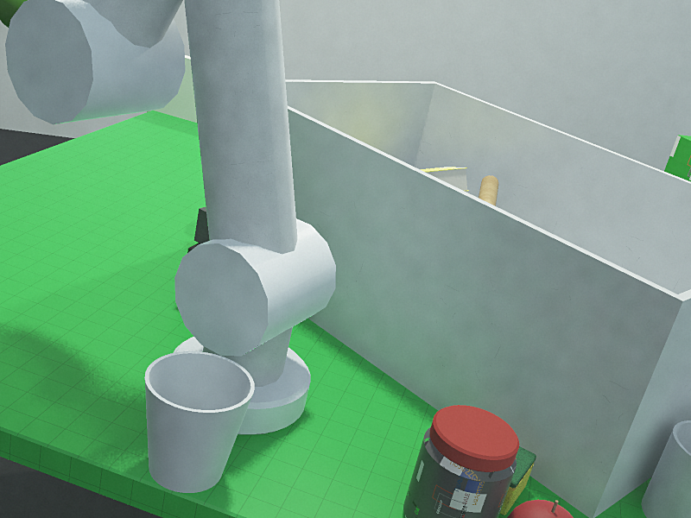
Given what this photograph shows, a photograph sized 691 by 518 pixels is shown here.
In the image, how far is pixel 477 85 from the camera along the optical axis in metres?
4.364

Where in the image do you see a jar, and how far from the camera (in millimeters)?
(462,465), 628 millimeters

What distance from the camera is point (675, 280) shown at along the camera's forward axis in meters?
1.055

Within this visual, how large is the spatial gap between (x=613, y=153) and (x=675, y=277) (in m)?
0.179

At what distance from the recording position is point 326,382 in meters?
0.851

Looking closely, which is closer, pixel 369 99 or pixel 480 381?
pixel 480 381

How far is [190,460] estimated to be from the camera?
25.15 inches

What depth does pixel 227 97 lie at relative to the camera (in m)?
0.670

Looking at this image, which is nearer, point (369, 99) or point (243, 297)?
point (243, 297)

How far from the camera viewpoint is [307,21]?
13.188 feet

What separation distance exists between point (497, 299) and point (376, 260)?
0.155m

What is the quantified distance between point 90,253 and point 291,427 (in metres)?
0.385

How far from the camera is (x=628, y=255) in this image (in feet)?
3.594

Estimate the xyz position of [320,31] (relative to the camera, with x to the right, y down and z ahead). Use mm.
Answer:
(-124, -1107, 4056)

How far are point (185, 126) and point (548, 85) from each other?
3282 mm

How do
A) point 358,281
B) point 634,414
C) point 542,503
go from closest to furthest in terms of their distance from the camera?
point 542,503 < point 634,414 < point 358,281

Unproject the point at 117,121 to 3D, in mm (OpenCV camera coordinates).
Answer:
(-1098, -665, 4022)

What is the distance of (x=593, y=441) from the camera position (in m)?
0.724
